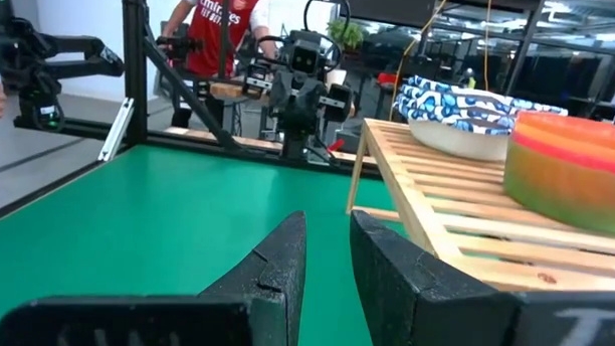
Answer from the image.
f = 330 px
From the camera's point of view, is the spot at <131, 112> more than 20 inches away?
Yes.
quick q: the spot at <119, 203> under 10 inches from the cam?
No.
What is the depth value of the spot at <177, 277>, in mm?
369 millimeters.
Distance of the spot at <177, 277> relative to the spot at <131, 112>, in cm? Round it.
54 centimeters.
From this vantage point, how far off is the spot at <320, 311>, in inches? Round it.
14 inches.
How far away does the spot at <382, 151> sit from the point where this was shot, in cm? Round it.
36 centimeters.
